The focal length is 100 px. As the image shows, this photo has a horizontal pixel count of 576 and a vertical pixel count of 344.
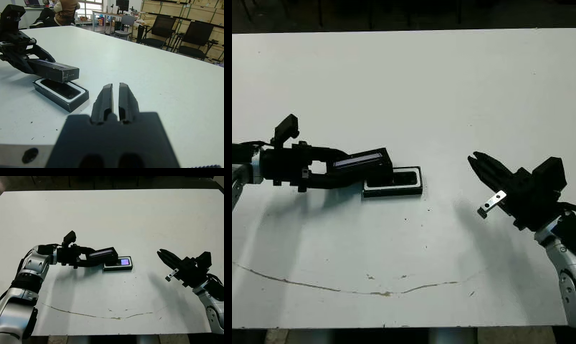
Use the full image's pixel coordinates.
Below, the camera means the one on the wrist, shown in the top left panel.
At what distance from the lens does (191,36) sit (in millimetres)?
1999

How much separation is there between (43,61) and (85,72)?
0.328 ft

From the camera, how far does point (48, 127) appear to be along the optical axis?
0.512 feet

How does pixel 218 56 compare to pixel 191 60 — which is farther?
pixel 218 56

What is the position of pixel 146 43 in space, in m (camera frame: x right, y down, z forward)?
(0.669, -1.008, 2.244)

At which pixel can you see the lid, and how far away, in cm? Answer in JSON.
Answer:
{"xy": [52, 69], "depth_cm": 19.8}

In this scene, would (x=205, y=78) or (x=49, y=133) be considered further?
(x=205, y=78)

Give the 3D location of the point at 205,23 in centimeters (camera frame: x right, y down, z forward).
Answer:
(180.5, -134.5, 203.0)

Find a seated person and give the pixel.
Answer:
(64,8)

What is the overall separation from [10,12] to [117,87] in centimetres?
27.6

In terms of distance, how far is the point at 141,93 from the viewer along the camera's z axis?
0.828ft

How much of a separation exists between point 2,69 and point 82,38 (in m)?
0.438

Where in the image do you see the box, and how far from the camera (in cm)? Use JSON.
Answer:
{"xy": [66, 99], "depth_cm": 17.6}

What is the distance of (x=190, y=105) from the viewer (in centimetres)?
23.9

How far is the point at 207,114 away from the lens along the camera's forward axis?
0.724 feet

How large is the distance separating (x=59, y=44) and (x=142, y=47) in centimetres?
43.0

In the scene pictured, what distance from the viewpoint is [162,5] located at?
2377 mm

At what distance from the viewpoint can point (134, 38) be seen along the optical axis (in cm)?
274.9

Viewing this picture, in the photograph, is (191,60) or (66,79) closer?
(66,79)

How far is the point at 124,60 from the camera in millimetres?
408
